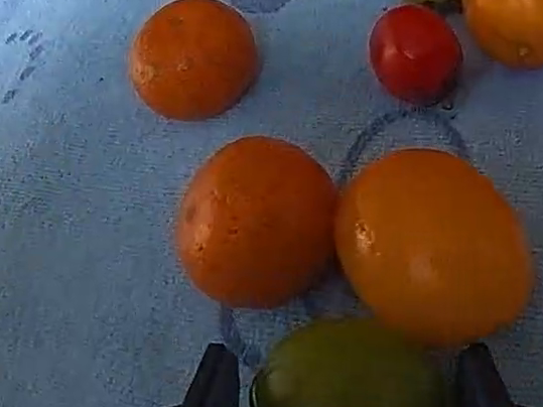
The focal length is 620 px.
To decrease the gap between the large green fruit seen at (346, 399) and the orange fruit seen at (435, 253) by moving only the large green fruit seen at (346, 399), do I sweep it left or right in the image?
right
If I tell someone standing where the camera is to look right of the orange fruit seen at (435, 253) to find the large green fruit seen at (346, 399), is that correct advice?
no
